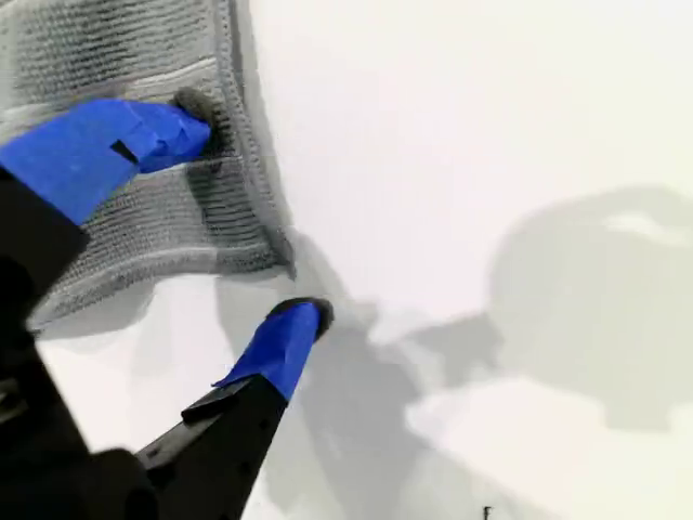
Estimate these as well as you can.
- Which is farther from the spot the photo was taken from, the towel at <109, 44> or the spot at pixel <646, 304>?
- the towel at <109, 44>
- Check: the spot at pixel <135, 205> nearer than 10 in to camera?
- yep
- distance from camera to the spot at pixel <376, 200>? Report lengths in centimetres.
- 13 cm
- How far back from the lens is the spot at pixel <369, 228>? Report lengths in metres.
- 0.14 m
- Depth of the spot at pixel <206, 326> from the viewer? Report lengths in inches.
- 6 in
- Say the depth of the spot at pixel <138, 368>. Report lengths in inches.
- 7 in
